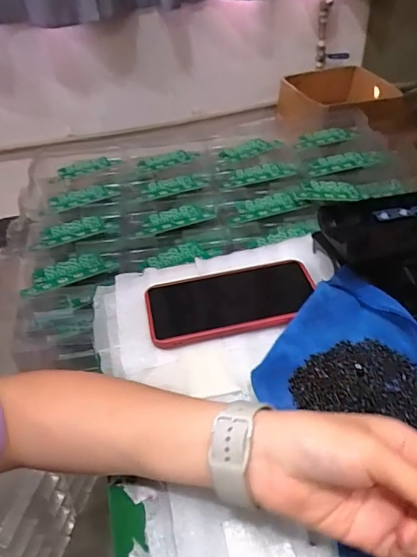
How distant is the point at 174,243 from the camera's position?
2.322ft

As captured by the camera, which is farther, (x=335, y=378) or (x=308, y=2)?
(x=308, y=2)

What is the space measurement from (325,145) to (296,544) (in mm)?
765

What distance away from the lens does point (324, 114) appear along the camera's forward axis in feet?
4.989

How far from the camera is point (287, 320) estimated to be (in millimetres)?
415

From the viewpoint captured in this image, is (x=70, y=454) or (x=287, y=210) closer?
(x=70, y=454)

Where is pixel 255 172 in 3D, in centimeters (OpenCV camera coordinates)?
(8.7, -19.3, 83.8)

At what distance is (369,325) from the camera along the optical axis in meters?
0.403

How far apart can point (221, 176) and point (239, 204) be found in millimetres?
105

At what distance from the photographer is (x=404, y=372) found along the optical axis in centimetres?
37.0

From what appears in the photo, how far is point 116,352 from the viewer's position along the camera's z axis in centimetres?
42.2

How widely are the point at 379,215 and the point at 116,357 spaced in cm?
28.3

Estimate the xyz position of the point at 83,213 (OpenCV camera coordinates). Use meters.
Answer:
(-0.204, -0.106, 0.768)

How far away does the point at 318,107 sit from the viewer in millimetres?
1506

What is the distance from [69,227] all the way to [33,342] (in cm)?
19.9

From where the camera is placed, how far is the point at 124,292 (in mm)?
470

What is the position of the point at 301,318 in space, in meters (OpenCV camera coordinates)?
(0.084, 0.036, 0.403)

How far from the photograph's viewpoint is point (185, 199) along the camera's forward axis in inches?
31.03

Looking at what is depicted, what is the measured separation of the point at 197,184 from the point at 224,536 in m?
0.630

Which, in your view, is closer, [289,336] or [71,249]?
[289,336]

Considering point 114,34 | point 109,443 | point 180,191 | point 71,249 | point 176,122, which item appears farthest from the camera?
point 176,122

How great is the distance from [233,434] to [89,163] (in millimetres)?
725

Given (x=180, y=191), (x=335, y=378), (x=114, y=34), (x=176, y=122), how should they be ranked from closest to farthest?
(x=335, y=378)
(x=180, y=191)
(x=114, y=34)
(x=176, y=122)
